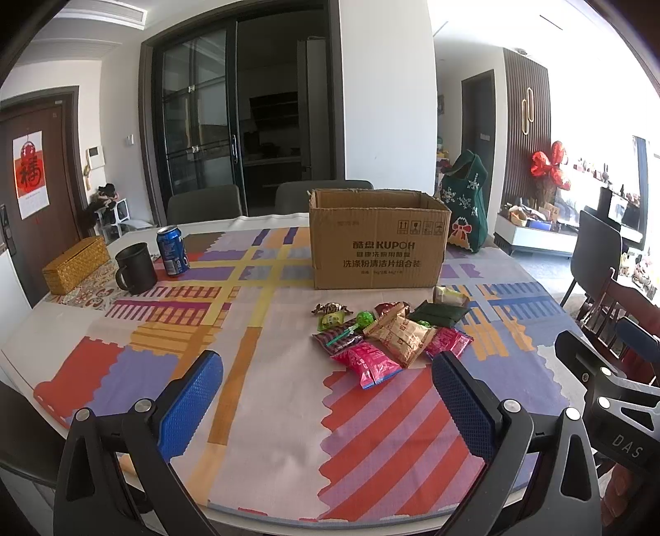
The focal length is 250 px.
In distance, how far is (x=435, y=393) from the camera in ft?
0.85

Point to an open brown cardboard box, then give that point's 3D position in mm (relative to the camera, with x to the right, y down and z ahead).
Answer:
[377, 239], at (81, -65, 399)

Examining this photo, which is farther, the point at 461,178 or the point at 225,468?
the point at 461,178

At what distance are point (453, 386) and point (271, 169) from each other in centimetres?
374.8

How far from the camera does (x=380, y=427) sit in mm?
229

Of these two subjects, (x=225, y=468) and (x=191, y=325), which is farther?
(x=191, y=325)

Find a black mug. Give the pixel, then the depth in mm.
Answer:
(133, 267), 438 mm

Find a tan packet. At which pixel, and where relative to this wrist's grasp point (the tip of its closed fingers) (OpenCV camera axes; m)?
(402, 338), offset (0.096, 0.039, 0.174)

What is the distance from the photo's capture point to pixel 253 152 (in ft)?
11.20

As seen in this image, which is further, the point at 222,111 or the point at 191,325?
the point at 222,111

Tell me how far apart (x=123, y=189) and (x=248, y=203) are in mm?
2130

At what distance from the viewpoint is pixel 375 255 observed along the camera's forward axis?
41.4cm

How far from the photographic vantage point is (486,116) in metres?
2.31

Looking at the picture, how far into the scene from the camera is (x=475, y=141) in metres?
2.83

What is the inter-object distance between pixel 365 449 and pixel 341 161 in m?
1.56

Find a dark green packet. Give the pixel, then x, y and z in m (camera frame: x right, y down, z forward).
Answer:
(437, 316), at (0.159, 0.051, 0.340)

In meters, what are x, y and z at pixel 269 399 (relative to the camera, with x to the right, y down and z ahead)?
(-0.067, 0.137, 0.264)

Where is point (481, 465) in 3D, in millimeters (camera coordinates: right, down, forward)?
(156, 187, 169)

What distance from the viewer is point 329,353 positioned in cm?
31.9

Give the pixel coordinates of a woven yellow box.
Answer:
[76,264]

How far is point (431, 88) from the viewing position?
1.17 m

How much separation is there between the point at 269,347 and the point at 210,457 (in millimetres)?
174

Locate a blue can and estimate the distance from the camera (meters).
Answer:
[171, 250], 0.490 meters
